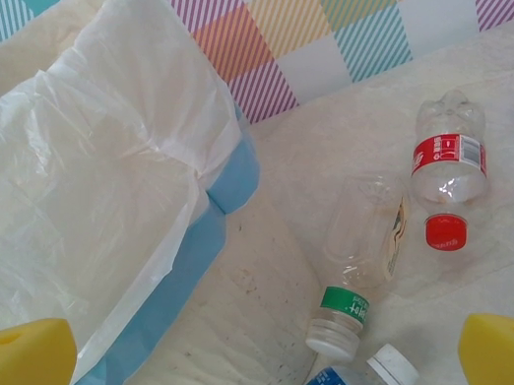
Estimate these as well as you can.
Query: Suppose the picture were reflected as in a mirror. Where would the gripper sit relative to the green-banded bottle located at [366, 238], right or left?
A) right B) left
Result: A)
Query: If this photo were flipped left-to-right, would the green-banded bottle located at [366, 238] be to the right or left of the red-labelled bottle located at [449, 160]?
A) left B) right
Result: B)
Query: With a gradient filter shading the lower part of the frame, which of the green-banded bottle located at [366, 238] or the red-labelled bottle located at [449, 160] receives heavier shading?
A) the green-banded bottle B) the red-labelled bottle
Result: A)
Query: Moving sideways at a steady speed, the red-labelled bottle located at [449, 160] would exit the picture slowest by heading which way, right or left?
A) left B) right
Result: A)
